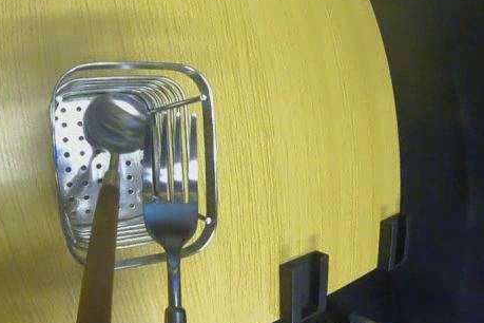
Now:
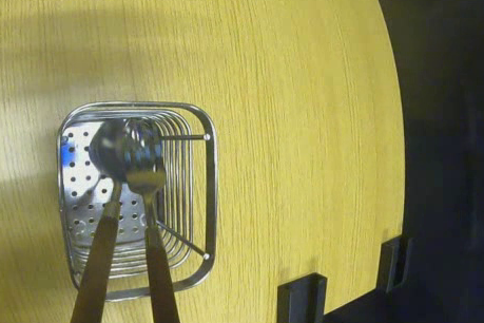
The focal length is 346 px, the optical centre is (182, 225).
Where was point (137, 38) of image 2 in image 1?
[129, 19]
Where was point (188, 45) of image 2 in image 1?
[178, 25]
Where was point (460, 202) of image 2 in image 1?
[455, 181]
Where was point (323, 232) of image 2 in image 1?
[322, 209]
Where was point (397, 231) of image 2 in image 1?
[394, 209]
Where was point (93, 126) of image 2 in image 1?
[85, 100]
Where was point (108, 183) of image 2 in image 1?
[102, 157]
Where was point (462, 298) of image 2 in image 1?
[462, 279]
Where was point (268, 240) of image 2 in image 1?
[267, 217]
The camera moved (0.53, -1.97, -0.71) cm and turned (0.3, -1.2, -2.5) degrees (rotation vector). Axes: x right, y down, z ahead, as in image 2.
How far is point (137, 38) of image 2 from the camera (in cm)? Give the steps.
In image 1: (129, 19)
Lens distortion: too large to triangulate
Depth by eye ≈ 24.2 cm
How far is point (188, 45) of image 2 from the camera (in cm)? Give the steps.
In image 1: (178, 25)
Lens distortion: too large to triangulate
Depth by eye ≈ 26.0 cm
